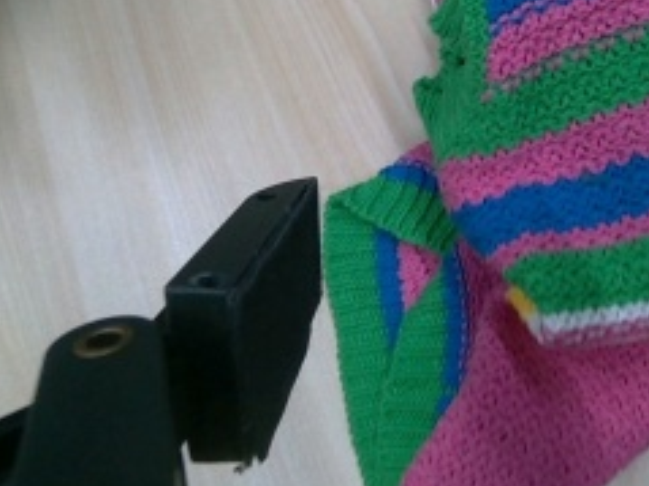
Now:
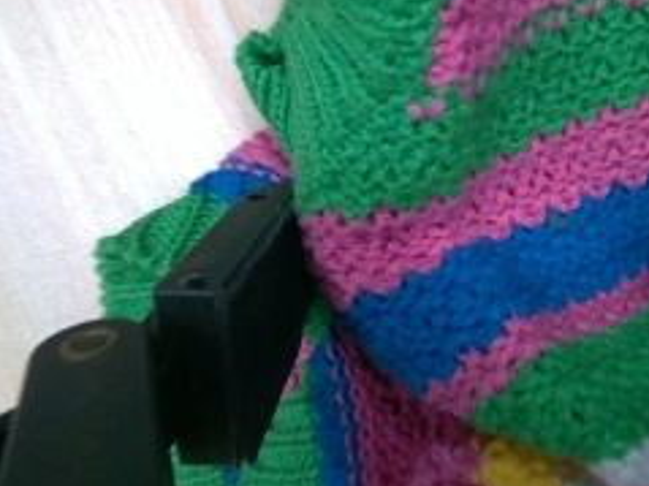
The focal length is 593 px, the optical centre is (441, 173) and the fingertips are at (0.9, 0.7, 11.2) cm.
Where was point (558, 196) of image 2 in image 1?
[592, 161]
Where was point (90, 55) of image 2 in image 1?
[317, 104]
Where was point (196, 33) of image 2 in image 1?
[379, 94]
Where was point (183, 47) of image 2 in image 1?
[371, 100]
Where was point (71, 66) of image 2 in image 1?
[305, 109]
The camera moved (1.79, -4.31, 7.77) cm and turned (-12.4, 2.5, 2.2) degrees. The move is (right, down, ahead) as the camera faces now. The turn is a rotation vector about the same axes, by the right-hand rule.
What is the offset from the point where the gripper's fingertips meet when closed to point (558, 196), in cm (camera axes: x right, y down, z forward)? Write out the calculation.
Same point in image 1: (592, 161)
Lens distortion: small
With the camera's turn undone = (592, 161) rotated by (12.4, -2.5, -2.2) degrees = (566, 25)
Shift in y = 25 − 196 = -171 px
Pixels from centre = 25 − 173 = -148 px
Depth = (focal length × move down − pixels from centre × move ahead) ÷ shift = (593 × (-4.31) − (-148) × 7.77) ÷ (-171) = (-2555.83 − (-1149.96)) ÷ (-171) = -1405.87 ÷ (-171) = 8.2 cm
Right of the camera = (x − centre x) × depth ÷ focal length = (558 − 441) × 8.2 ÷ 593 = 1.6 cm
Down from the camera = (y − centre y) × depth ÷ focal length = (196 − 173) × 8.2 ÷ 593 = 0.3 cm
Offset = (right, down, depth) − fingertips = (1.6, 0.3, 8.2) − (0.9, 0.7, 11.2) = (0.7, -0.4, -3.0) cm
Between the fingers? maybe
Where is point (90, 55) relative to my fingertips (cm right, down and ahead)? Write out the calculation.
Same point in image 1: (317, 104)
Lens distortion: small
With the camera's turn undone = (317, 104) rotated by (12.4, -2.5, -2.2) degrees = (277, -27)
Shift in x = 277 − 90 = 187 px
Pixels from centre = 277 − 441 = -164 px
Depth = (focal length × move right − pixels from centre × move ahead) ÷ shift = (593 × 1.79 − (-164) × 7.77) ÷ 187 = (1061.47 − (-1274.28)) ÷ 187 = 2335.75 ÷ 187 = 12.5 cm
Right of the camera = (x − centre x) × depth ÷ focal length = (90 − 441) × 12.5 ÷ 593 = -7.4 cm
Down from the camera = (y − centre y) × depth ÷ focal length = (55 − 173) × 12.5 ÷ 593 = -2.5 cm
Offset = (right, down, depth) − fingertips = (-7.4, -2.5, 12.5) − (0.9, 0.7, 11.2) = (-8.3, -3.2, 1.3) cm
Between the fingers? no
